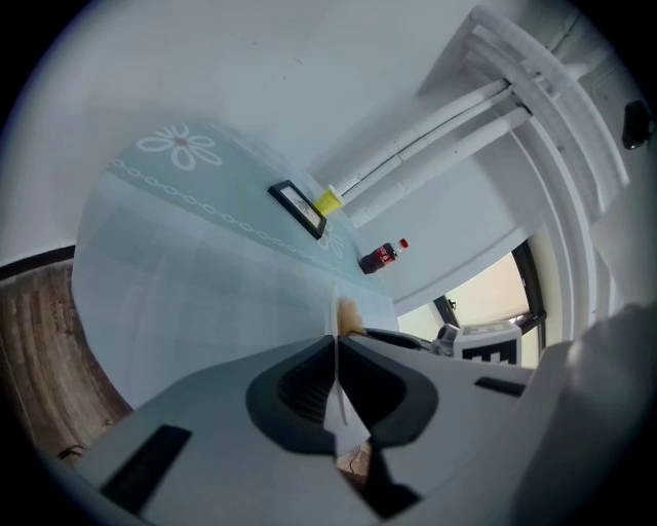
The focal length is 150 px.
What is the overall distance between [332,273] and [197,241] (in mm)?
244

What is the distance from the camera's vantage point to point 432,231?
0.786 m

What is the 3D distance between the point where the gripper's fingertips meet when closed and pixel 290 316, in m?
0.094

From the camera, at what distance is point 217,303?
0.123m

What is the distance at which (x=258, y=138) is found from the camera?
1.330 feet

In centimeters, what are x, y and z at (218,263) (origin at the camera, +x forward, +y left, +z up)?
(14.4, 11.8, 0.0)

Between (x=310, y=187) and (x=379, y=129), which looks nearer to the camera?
(x=310, y=187)

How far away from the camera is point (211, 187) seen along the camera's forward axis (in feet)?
0.589

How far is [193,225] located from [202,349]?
0.424 ft

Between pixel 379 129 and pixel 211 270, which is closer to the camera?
pixel 211 270

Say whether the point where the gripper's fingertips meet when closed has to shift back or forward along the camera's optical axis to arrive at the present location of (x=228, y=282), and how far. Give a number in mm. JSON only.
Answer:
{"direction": "forward", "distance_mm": 34}

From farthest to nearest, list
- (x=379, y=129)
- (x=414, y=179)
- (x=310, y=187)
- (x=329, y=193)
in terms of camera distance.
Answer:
(x=379, y=129)
(x=414, y=179)
(x=310, y=187)
(x=329, y=193)

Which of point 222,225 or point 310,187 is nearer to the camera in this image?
point 222,225

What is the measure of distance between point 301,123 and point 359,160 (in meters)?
0.326

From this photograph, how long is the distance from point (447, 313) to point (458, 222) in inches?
30.36

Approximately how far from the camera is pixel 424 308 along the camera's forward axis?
1153mm

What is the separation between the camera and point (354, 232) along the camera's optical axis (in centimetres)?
66.6

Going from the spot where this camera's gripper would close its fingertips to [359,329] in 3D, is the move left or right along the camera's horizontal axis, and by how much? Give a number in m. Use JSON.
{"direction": "right", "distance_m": 0.033}

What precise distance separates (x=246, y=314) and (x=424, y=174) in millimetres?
811

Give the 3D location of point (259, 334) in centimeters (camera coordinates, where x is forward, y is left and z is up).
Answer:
(14.0, 7.1, -7.1)

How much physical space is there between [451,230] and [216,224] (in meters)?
1.026

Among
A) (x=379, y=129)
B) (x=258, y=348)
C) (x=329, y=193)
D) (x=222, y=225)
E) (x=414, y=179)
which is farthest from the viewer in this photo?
(x=379, y=129)

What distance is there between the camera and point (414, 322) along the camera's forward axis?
3.990 feet

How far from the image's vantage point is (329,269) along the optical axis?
0.323 m

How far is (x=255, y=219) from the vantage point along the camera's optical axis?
0.224m

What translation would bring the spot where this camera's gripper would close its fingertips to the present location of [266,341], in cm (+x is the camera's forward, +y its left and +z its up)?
(3.2, 7.2, -2.6)

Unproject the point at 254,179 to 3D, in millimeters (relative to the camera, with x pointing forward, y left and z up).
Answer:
(276, 155, 173)
